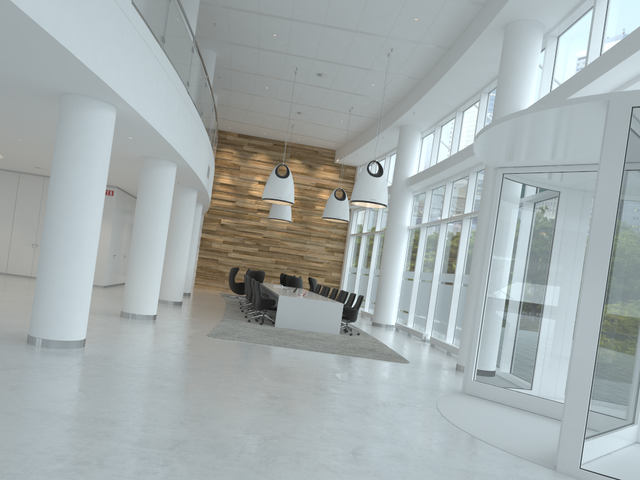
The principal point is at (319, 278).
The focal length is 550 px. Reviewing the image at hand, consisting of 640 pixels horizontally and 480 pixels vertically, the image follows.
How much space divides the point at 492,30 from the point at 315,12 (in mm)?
3665

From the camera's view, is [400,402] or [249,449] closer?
[249,449]

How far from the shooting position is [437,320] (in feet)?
46.8

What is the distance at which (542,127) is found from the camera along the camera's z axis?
5584 millimetres

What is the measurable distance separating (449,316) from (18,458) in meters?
10.8

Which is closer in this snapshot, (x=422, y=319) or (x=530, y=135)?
(x=530, y=135)

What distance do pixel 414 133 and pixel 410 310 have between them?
17.6 ft

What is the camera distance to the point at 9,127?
9594 mm

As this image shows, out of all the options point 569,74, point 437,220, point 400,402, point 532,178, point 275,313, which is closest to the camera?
point 400,402

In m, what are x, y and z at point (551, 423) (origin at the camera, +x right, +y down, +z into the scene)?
(2.70, 1.69, 6.46)

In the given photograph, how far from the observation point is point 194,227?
1819cm

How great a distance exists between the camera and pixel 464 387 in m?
7.66

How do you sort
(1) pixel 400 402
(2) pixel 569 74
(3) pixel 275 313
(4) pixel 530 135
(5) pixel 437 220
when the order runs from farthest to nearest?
(3) pixel 275 313 > (5) pixel 437 220 > (2) pixel 569 74 > (1) pixel 400 402 > (4) pixel 530 135

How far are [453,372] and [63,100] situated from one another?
23.3 feet

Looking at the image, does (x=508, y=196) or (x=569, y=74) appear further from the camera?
(x=569, y=74)

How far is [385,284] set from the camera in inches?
660

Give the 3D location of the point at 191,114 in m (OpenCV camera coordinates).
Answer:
(-2.40, -3.07, 10.36)

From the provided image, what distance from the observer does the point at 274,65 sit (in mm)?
14840

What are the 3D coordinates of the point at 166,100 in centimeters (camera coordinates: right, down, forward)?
(-233, -271, 843)

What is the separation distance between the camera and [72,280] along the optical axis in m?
6.80

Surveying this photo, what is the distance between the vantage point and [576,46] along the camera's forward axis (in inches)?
354

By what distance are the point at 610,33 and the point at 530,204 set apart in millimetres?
3026

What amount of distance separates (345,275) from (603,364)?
19389mm
